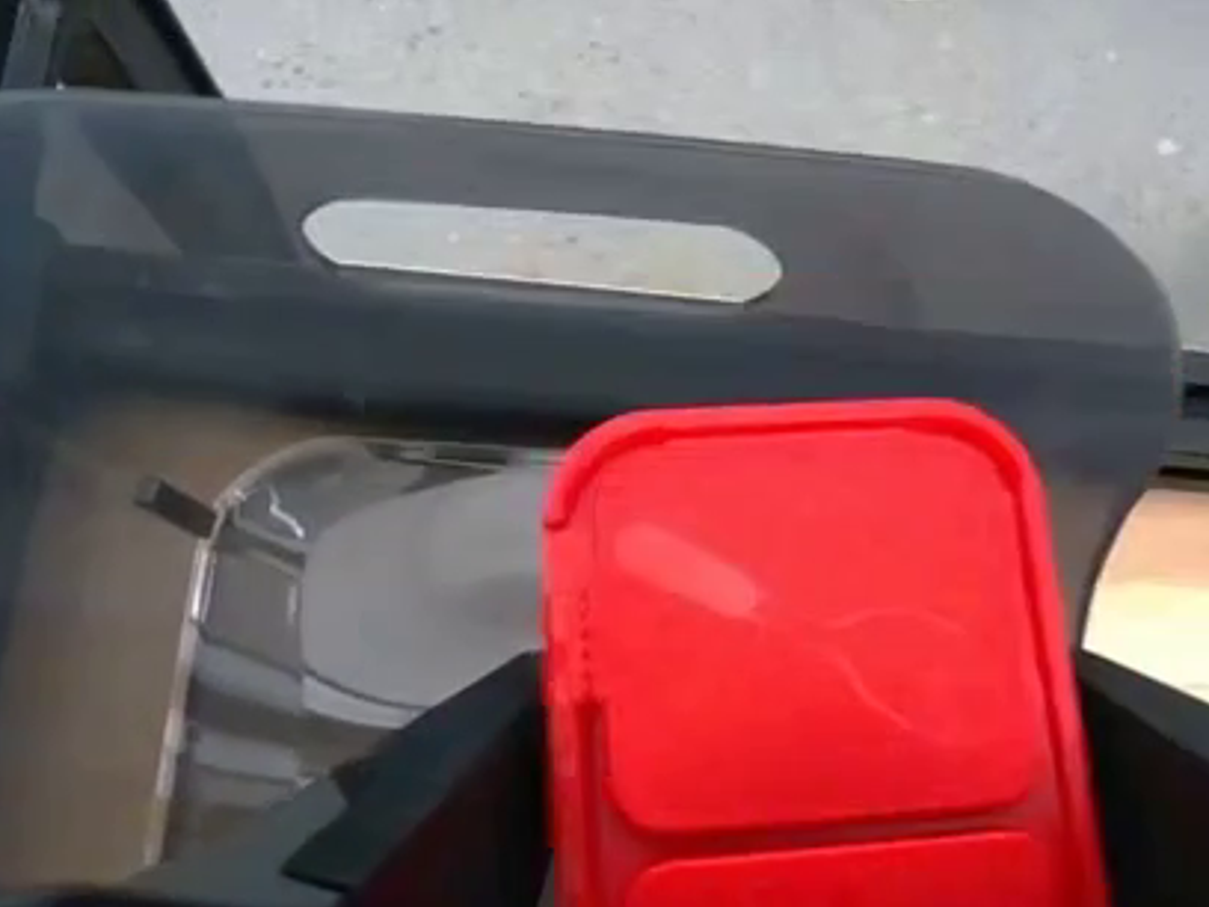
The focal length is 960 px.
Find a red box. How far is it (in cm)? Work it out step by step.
Position in the image: (807, 706)
Opposite edges: (549, 749), (1079, 725)
Apparent size = sqrt((1079 - 549)^2 + (749 - 725)^2) = 531 px
Actual size ≈ 4.6 cm
Distance = focal length * actual size / apparent size = 960 * 4.6 / 531 = 8.3 cm
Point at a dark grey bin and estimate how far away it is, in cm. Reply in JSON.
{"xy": [45, 380], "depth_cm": 15.4}
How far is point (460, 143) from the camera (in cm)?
10.0
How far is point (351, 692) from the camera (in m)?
0.153
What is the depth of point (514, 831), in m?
0.088
